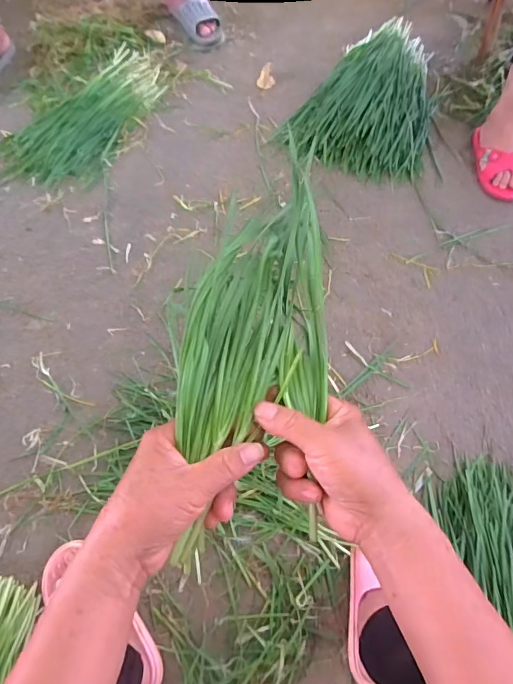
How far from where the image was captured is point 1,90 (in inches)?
46.18

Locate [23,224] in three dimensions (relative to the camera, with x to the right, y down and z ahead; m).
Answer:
(-0.522, -0.263, 0.957)

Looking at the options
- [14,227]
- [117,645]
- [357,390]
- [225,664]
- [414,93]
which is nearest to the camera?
[117,645]

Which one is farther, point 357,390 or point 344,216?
point 344,216

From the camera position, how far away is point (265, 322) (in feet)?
1.073

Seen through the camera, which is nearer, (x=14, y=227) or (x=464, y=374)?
(x=464, y=374)

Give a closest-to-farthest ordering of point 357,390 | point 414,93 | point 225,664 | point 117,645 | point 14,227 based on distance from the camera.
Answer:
point 117,645 < point 225,664 < point 357,390 < point 14,227 < point 414,93

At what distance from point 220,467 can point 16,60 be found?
1.447 meters

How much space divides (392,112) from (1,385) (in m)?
1.069

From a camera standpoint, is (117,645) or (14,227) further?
(14,227)

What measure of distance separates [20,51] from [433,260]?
1292 millimetres

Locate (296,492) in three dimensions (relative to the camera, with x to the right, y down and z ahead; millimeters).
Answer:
(28, 105, 298)

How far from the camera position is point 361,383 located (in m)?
0.813

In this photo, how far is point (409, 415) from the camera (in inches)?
31.20

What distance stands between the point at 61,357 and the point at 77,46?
3.203ft

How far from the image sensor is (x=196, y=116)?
114.3 cm

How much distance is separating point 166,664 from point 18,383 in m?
0.533

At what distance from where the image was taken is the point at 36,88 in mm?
1172

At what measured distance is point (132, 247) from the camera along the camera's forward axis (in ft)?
3.063

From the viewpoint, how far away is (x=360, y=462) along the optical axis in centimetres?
27.3

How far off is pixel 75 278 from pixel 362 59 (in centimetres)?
91.2

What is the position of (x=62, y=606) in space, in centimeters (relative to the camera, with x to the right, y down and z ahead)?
(-10.9, 14.8, 24.0)

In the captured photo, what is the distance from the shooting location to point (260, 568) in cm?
67.2
